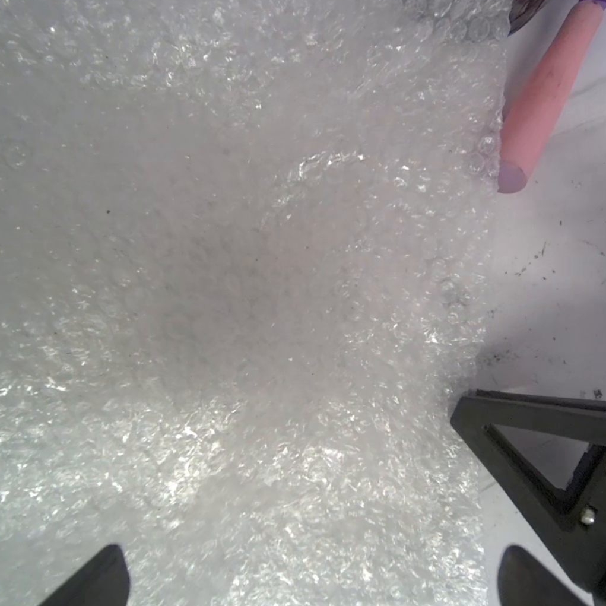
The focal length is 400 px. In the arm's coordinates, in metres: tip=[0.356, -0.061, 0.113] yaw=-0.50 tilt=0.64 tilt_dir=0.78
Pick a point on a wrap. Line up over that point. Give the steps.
Wrap: at (189, 299)
Going straight down, the gripper lands at: (281, 488)
Gap right in the picture ≈ -0.042 m
Gap up in the picture ≈ 0.077 m
Picture right, in the arm's axes = (cos(yaw), sin(yaw)) = (cos(-0.50), sin(-0.50)) = (0.878, -0.479)
Picture up, in the arm's axes = (-sin(yaw), cos(yaw)) = (0.479, 0.878)
Move = gap right × picture right + gap up × picture up = -0.042 × (0.878, -0.479) + 0.077 × (0.479, 0.878) = (0.000, 0.088) m
New position = tip + move = (0.356, -0.061) + (0.000, 0.088) = (0.356, 0.027) m
Length of the move = √(0.000² + 0.088²) = 0.088 m
Lined up before moving (within 0.02 m)? 0.088 ≥ 0.02, so no
